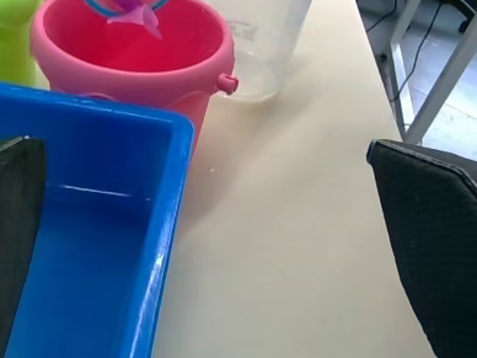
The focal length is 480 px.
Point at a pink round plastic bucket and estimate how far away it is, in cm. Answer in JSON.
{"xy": [151, 76], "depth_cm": 23.4}
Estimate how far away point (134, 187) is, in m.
0.25
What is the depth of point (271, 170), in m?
0.33
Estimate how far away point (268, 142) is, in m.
0.36
